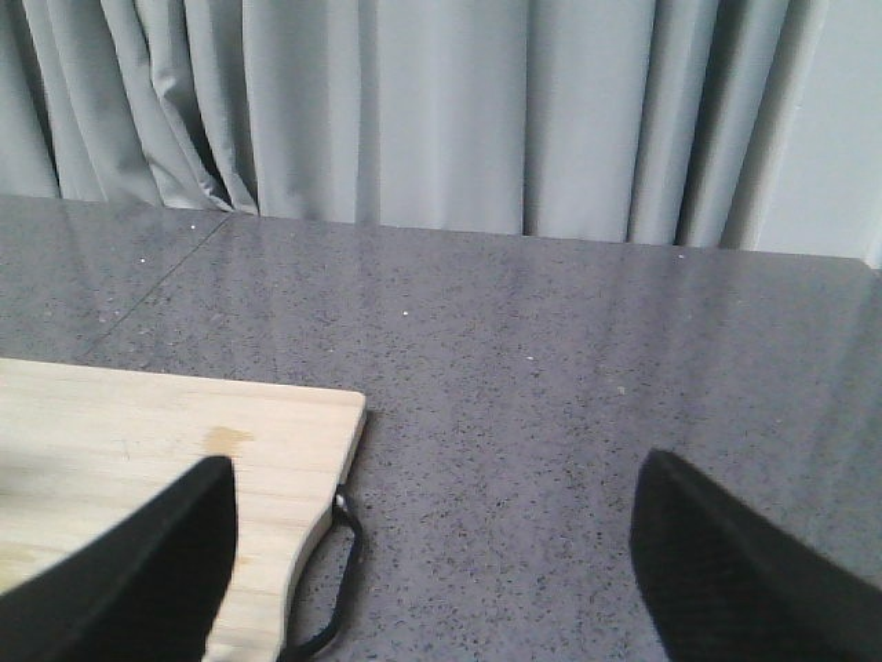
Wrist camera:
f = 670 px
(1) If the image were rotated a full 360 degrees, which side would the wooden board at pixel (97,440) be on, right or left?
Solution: left
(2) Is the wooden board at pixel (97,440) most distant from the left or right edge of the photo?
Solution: right
